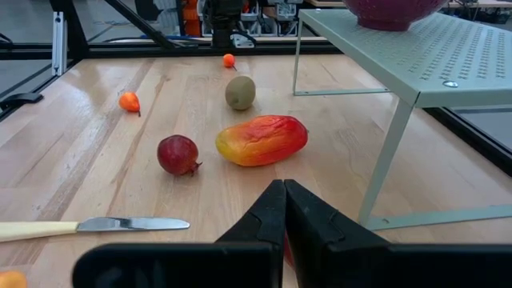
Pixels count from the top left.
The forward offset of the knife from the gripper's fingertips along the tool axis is 10.4 cm.
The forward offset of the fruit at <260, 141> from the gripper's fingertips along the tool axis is 20.3 cm.
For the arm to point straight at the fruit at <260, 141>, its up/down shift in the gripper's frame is 5.2 cm down.
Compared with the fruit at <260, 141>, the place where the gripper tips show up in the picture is lower.
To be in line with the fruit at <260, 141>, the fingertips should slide 0.8 cm left.
